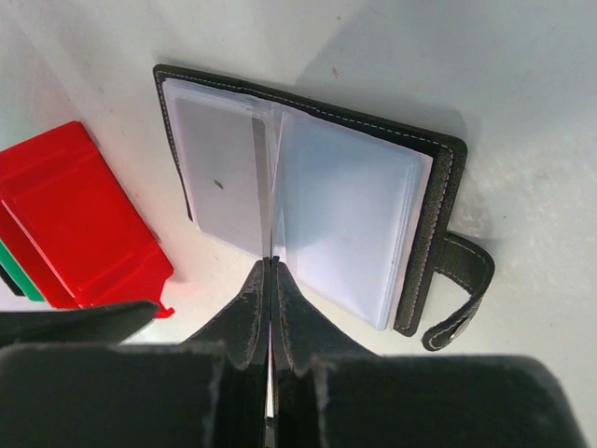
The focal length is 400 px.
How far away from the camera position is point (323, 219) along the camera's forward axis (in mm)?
188

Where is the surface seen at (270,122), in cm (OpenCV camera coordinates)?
(-1.2, -4.4, 17.6)

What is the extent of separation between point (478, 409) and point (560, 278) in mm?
137

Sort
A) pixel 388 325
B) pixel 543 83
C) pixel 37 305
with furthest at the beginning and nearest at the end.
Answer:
pixel 37 305 → pixel 388 325 → pixel 543 83

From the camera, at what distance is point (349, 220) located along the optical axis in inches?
7.04

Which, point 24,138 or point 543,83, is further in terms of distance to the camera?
point 24,138

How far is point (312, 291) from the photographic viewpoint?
0.23 metres

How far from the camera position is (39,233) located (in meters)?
0.27

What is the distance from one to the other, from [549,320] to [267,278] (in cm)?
11.1

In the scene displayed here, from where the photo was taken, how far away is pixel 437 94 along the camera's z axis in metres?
0.13

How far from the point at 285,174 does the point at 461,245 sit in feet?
0.26

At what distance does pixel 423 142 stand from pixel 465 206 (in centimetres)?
3.0

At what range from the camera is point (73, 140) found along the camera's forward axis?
0.29 metres

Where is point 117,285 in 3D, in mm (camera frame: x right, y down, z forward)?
(-139, 47, 300)

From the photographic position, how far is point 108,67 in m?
0.24

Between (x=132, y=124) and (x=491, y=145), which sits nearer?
(x=491, y=145)

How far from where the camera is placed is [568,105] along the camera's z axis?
0.12 meters
